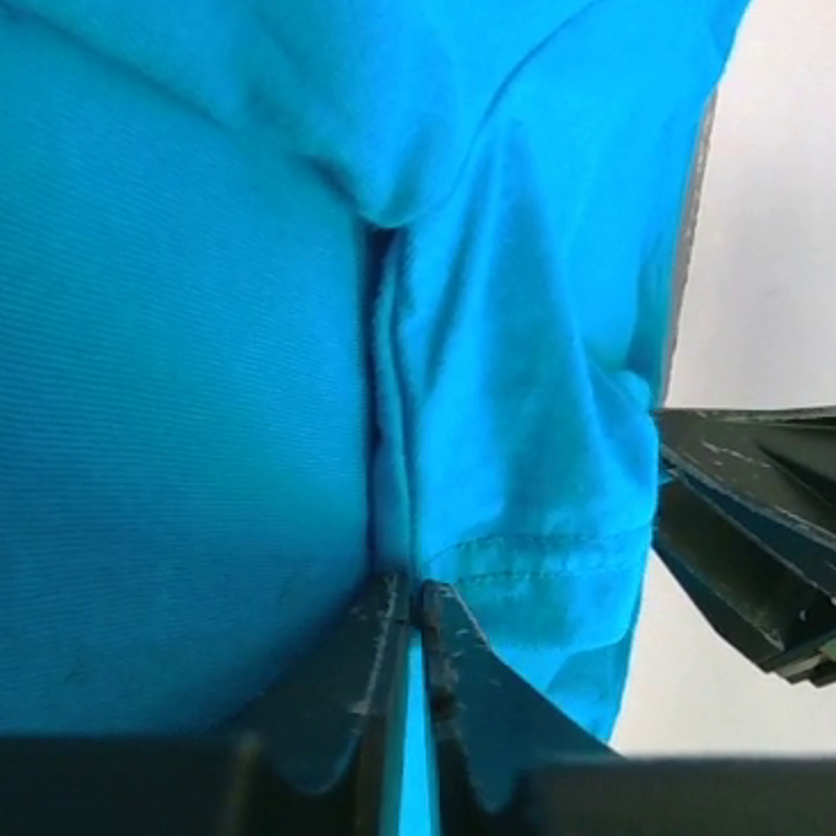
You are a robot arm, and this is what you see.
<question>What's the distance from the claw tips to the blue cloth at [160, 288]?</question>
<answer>8.1 cm</answer>
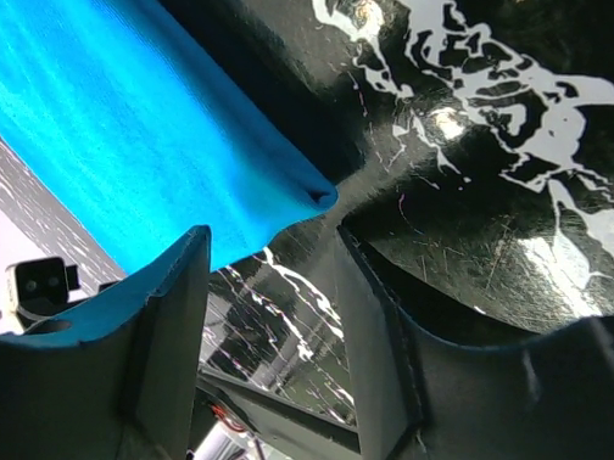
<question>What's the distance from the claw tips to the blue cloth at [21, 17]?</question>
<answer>10.4 cm</answer>
